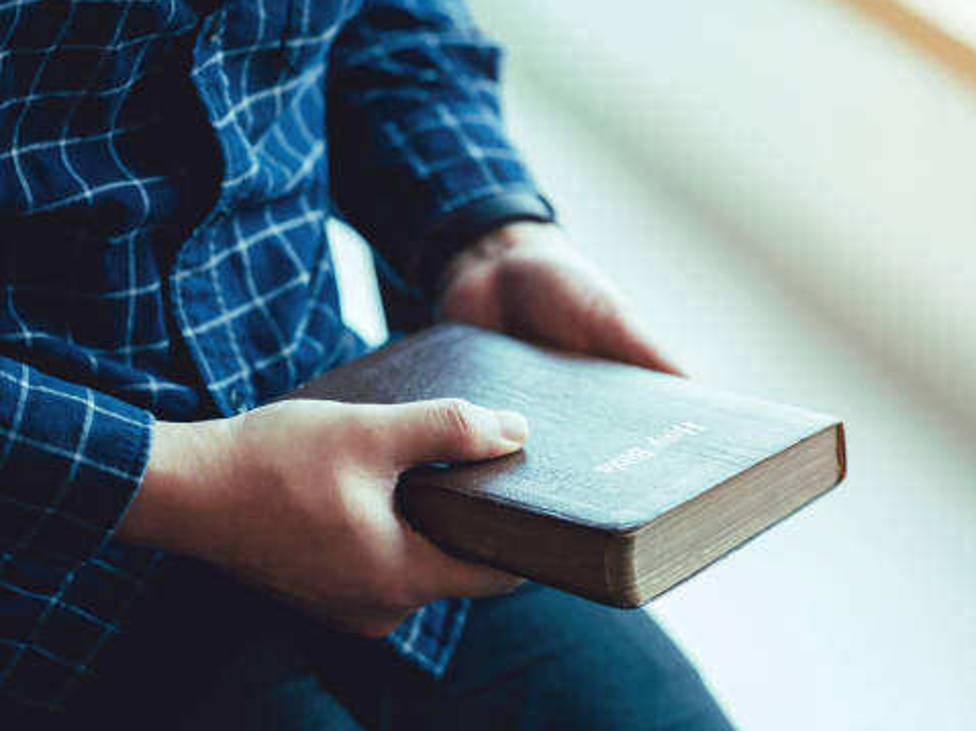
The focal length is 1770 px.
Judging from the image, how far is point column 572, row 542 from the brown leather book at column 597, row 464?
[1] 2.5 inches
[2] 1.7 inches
[2] 1.7 inches
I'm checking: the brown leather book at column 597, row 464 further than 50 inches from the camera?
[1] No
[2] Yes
[1] No
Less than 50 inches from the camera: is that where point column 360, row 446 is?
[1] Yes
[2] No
[1] Yes
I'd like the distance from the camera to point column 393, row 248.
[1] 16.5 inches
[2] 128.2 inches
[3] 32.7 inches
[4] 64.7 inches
[3] 32.7 inches
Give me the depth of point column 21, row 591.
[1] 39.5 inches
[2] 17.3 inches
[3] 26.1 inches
[3] 26.1 inches
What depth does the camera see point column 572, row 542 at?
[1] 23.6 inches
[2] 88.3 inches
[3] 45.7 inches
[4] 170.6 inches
[1] 23.6 inches
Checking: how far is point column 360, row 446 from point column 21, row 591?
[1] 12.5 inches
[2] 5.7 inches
[2] 5.7 inches
